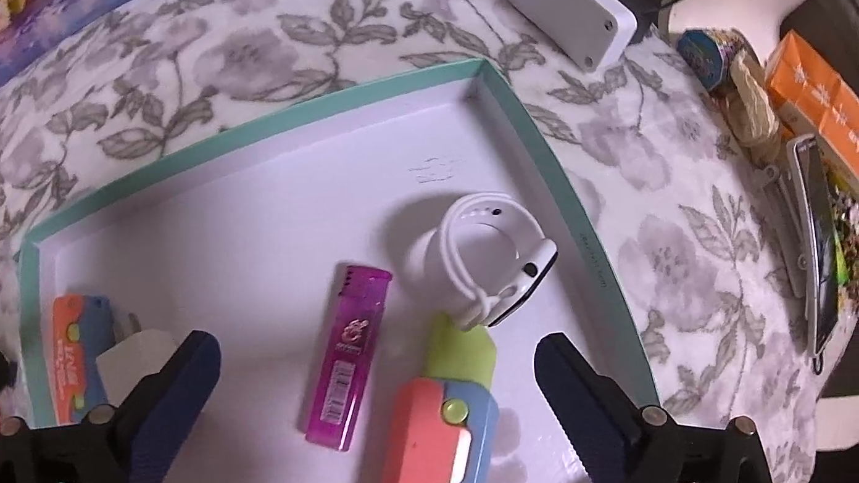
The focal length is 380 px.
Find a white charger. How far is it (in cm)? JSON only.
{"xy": [133, 359], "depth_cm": 13.4}
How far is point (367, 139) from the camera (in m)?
0.196
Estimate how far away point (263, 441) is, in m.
0.145
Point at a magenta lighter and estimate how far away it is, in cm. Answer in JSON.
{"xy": [346, 359], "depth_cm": 14.7}
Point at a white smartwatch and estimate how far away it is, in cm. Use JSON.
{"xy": [491, 264], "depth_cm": 16.9}
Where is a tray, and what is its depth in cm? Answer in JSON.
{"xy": [257, 127], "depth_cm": 17.3}
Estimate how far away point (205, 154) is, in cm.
17.5
